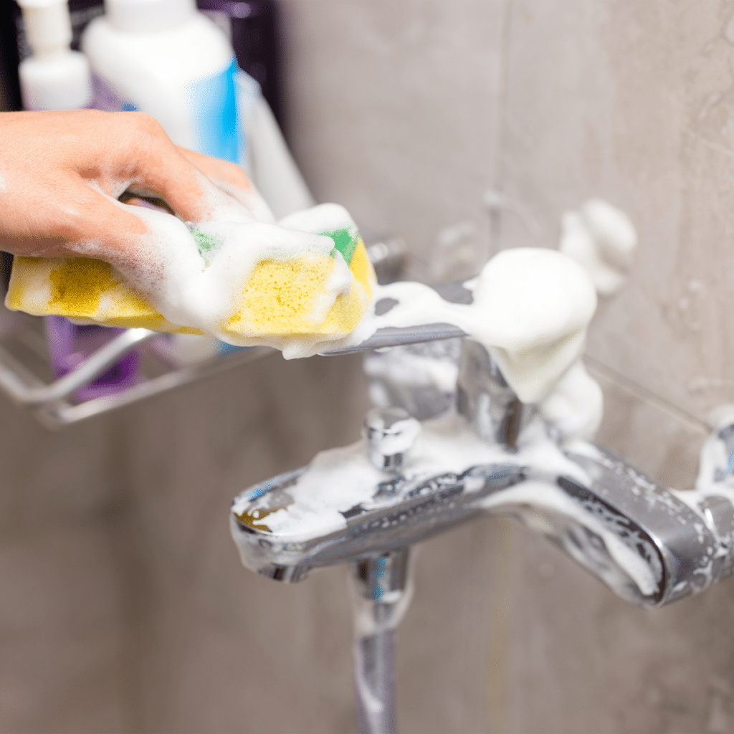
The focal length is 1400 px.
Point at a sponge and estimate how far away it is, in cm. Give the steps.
Position in the image: (255, 310)
Edge pixels: (6, 298), (373, 286)
Size in pixels = sqrt((373 - 6)**2 + (298 - 286)**2) = 367 px
True size ~ 10.5 cm
Distance = focal length * true size / size in pixels = 1400 * 10.5 / 367 = 40.1 cm
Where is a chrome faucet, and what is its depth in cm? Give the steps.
Position in the image: (492, 482)
Edge pixels: (242, 493), (730, 515)
Size in pixels = sqrt((730 - 242)**2 + (515 - 493)**2) = 488 px
True size ~ 16.3 cm
Distance = focal length * true size / size in pixels = 1400 * 16.3 / 488 = 46.8 cm
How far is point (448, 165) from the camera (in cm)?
57.3
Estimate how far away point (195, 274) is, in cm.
40.1
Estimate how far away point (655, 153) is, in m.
0.48
